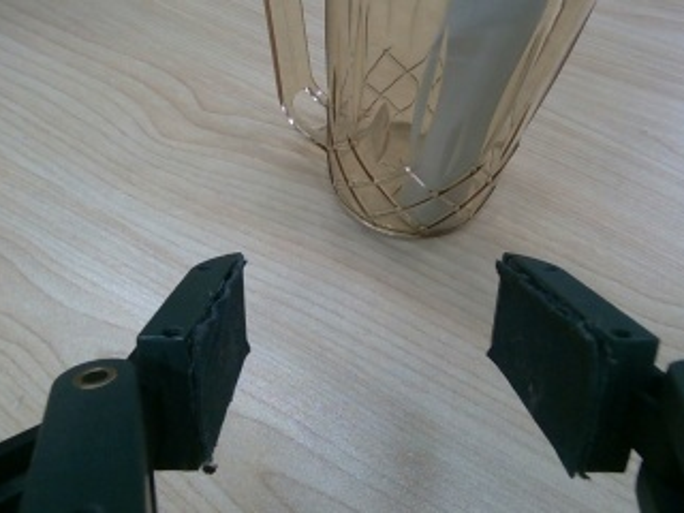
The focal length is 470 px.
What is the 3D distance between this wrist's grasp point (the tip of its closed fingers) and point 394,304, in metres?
0.060

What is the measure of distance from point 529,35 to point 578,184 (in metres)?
0.114

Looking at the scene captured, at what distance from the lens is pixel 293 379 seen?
0.500 feet

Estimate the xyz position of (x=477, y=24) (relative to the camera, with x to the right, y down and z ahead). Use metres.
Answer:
(0.032, -0.055, 0.111)

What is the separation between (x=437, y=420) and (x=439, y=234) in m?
0.073

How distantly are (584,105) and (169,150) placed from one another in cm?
20.8

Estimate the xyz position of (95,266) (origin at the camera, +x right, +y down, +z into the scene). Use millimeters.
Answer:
(-93, 4, 171)

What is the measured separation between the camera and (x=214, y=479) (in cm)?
13.4

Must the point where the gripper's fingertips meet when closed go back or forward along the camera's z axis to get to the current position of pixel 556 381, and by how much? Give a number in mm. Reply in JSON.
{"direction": "back", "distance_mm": 30}

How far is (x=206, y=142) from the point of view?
212mm

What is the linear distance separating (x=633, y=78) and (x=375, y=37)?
20.8 centimetres

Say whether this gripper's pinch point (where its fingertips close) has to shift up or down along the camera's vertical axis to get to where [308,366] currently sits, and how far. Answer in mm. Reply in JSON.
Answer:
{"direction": "down", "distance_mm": 30}

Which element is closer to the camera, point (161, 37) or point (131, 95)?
point (131, 95)

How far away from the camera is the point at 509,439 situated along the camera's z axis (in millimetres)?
146

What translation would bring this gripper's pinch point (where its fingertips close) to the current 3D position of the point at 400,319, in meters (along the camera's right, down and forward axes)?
(0.015, 0.016, 0.055)

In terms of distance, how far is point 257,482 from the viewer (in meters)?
0.134

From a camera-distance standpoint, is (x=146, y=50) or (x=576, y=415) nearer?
(x=576, y=415)

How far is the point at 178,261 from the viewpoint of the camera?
0.175 metres

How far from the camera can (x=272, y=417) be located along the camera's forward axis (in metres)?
0.145

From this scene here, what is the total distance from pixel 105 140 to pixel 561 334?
0.205 metres

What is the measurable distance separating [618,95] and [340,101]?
0.585 feet

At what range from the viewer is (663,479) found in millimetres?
65

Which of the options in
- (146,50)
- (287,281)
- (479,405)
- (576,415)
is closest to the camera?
(576,415)

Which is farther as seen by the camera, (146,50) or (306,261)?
(146,50)

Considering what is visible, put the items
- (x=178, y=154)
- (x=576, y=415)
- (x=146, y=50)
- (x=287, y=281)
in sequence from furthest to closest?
(x=146, y=50) → (x=178, y=154) → (x=287, y=281) → (x=576, y=415)

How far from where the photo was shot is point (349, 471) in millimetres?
138

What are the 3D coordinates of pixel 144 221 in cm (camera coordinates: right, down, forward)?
(-8.0, -1.4, 18.5)
